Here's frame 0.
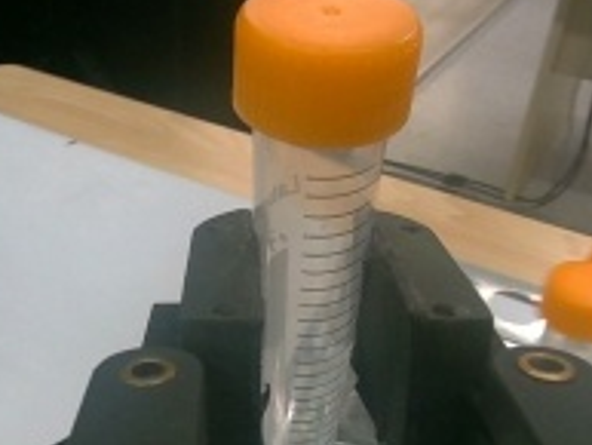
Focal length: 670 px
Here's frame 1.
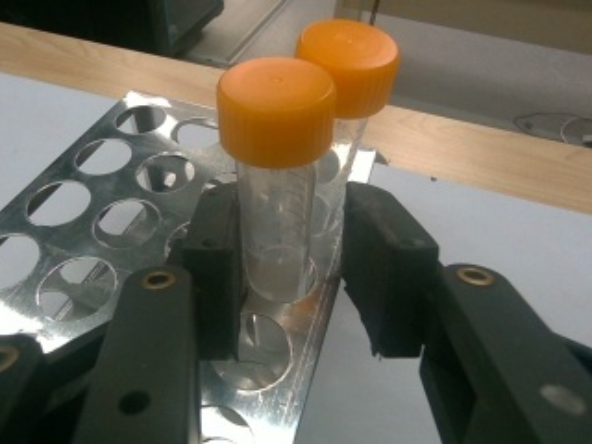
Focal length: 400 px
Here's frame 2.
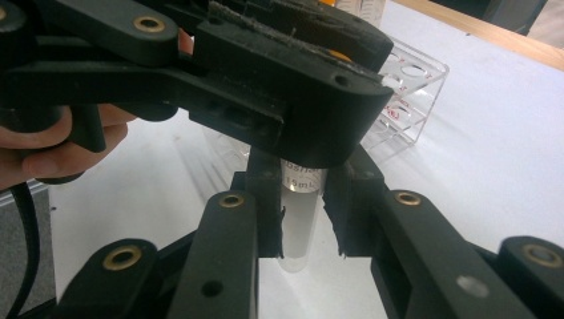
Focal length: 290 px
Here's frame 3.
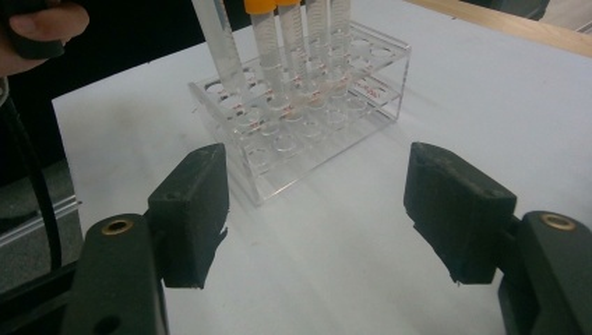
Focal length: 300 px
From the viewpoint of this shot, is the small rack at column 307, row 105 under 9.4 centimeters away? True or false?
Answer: False.
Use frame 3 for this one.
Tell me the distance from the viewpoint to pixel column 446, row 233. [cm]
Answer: 8.2
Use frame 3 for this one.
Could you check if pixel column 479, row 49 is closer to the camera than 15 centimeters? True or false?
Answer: False.
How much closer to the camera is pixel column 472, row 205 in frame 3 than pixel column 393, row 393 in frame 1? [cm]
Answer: 9.2
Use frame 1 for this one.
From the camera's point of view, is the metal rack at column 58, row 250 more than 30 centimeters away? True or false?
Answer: False.
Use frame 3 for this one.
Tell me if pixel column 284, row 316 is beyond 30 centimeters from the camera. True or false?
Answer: False.
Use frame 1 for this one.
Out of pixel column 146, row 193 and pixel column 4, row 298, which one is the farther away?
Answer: pixel column 146, row 193
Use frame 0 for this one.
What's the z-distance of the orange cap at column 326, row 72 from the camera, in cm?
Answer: 6.2
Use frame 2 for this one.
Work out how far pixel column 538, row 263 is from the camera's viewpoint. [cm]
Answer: 6.2
